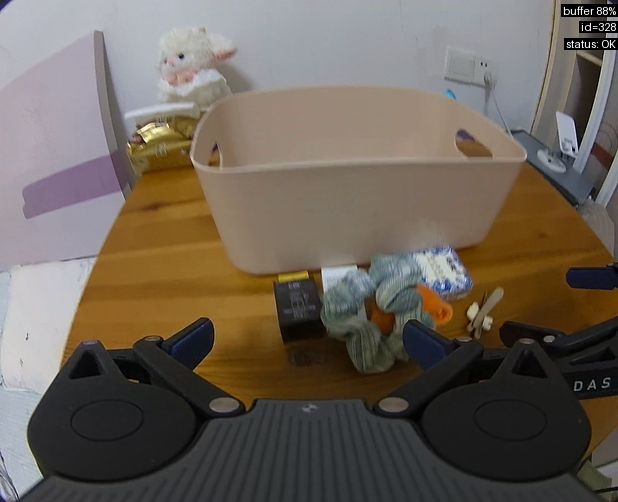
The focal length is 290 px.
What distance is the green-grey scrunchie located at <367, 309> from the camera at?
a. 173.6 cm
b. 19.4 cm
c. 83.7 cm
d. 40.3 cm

b

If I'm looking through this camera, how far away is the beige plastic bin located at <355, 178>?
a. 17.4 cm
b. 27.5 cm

a

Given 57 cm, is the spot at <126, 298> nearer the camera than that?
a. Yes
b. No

a

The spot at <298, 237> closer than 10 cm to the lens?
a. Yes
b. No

b

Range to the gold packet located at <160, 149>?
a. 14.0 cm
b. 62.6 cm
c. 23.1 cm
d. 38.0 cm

d

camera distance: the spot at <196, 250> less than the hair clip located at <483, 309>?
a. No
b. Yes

a

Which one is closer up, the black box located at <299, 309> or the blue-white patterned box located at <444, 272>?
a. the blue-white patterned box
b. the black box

b

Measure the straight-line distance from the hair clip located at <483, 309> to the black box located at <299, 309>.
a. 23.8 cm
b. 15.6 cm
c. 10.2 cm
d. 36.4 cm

b

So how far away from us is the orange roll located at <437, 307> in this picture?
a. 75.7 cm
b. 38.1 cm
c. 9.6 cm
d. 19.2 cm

d

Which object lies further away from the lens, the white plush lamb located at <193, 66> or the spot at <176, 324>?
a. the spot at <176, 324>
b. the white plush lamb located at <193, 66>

b

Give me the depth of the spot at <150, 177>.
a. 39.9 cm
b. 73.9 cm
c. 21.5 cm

a

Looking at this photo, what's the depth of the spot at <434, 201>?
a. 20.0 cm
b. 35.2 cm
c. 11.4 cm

a

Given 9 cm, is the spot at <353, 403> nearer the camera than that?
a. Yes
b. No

a

